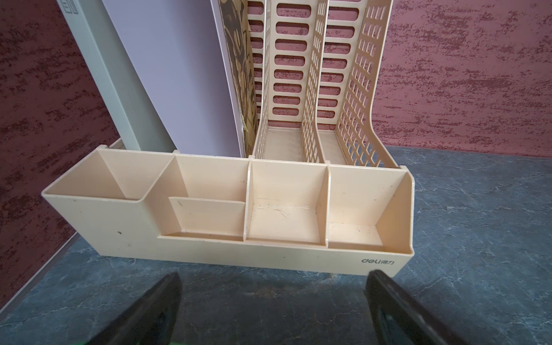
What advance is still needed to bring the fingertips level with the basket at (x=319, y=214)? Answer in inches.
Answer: Roughly 4 inches
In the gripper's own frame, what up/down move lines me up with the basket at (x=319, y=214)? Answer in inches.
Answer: 2 inches down
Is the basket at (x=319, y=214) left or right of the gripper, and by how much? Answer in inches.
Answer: 2 inches to the right
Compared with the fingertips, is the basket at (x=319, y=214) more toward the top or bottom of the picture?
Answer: Top
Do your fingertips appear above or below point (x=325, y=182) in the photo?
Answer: Below
